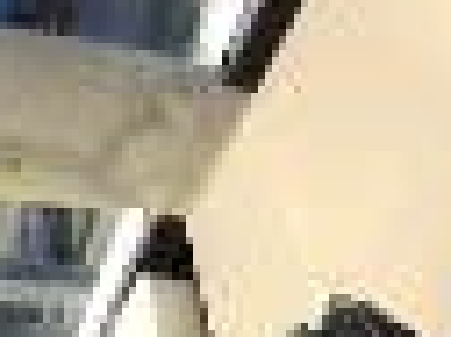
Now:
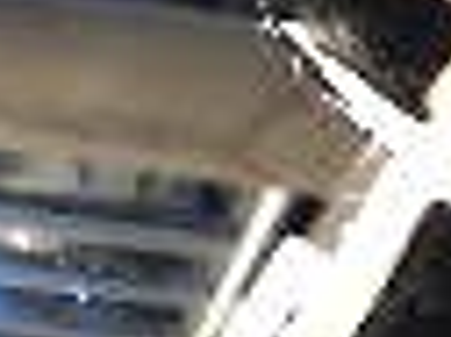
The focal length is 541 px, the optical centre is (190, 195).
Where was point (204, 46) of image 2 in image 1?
[58, 61]
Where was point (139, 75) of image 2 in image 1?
out of view
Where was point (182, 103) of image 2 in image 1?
[39, 122]
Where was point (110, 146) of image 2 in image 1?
out of view
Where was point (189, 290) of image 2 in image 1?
out of view
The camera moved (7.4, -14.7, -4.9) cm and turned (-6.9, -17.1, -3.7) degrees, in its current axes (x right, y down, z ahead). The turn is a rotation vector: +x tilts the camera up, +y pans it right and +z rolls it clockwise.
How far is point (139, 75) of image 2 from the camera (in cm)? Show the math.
In image 1: out of view, so can't triangulate
Depth ~ 166.3 cm
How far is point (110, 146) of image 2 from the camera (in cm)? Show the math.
In image 1: out of view, so can't triangulate
Depth ~ 179.4 cm
